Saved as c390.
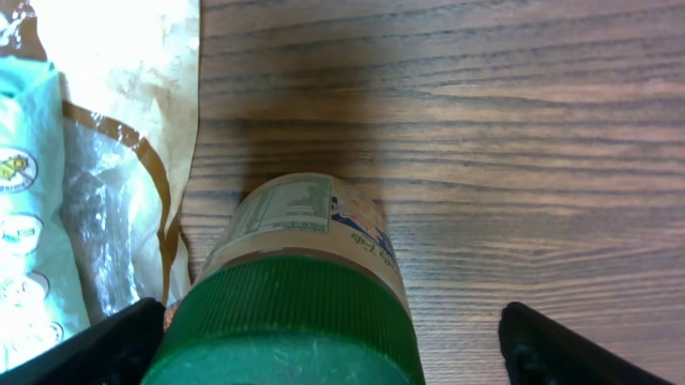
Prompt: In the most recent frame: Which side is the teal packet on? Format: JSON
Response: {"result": "left"}

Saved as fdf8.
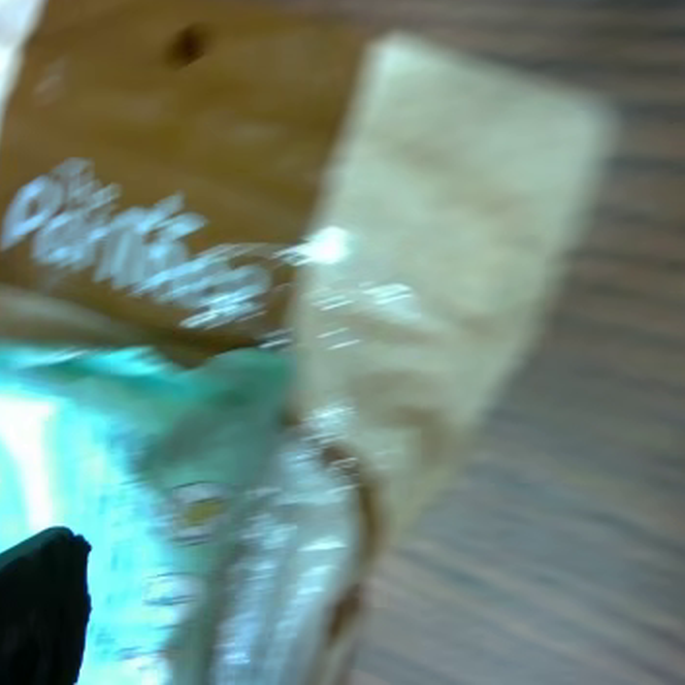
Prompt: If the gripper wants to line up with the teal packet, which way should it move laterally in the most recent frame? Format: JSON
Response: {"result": "left"}

